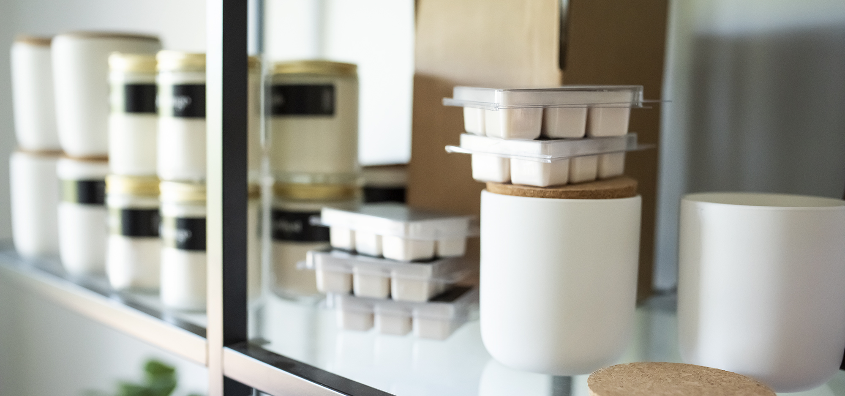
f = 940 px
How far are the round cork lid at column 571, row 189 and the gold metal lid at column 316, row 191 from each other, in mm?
253 mm
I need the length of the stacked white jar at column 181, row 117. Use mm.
90 mm
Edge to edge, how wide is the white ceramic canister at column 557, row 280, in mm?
86 mm
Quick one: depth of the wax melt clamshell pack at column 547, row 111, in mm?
532 mm
